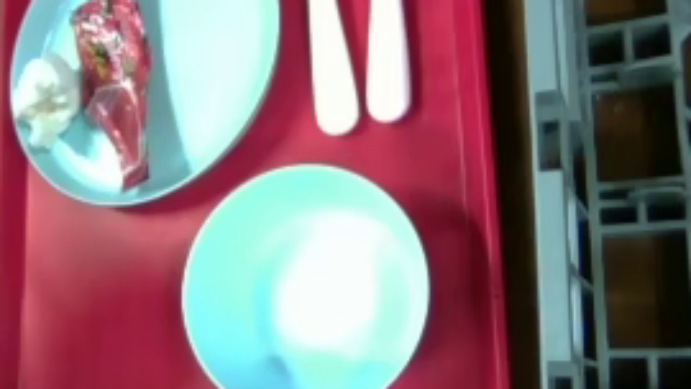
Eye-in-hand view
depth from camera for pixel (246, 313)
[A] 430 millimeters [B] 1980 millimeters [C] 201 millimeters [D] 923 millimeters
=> A
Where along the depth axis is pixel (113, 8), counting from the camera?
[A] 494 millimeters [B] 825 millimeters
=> A
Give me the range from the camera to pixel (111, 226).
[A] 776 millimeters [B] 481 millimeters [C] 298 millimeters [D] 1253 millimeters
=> B
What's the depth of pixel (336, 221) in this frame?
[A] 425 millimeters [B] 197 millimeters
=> A
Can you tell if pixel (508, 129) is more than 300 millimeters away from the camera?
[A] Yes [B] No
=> A
